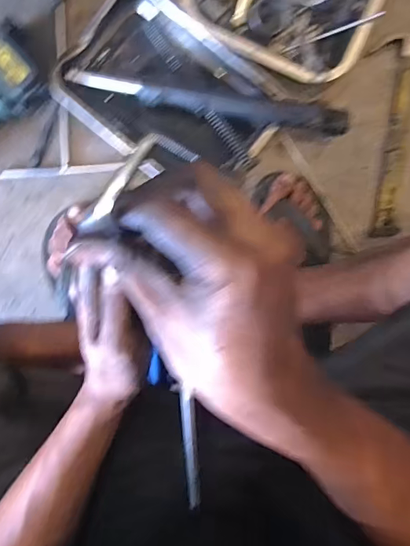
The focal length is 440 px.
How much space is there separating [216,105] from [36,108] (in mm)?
280

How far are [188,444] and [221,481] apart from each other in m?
0.049

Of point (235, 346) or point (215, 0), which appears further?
point (215, 0)

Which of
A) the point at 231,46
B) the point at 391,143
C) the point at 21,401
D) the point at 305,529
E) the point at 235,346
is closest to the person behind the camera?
the point at 235,346

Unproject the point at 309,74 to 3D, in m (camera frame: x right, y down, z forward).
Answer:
(0.149, -0.283, 0.598)

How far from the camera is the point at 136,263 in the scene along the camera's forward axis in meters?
0.208

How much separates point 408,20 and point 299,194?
31.1cm

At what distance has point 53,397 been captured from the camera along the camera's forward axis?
0.450 m

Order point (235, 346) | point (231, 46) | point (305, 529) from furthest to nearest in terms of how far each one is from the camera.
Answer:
point (231, 46) > point (305, 529) > point (235, 346)

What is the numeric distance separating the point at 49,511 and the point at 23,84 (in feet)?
1.666

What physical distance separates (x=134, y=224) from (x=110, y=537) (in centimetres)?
29.4

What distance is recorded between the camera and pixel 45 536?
1.199 feet

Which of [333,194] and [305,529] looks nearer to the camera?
[305,529]

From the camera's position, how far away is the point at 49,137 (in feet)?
2.166

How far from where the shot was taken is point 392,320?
373mm

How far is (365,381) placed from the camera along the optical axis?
1.218 ft

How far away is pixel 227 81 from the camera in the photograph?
629mm

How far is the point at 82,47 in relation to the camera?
60.9cm

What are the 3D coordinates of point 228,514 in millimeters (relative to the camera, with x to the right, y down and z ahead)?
(16, 179, 380)

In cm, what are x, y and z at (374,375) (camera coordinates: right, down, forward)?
(12.9, 7.5, 37.0)

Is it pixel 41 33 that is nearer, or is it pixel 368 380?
pixel 368 380

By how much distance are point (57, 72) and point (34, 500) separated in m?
0.524

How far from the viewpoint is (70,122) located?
2.112ft
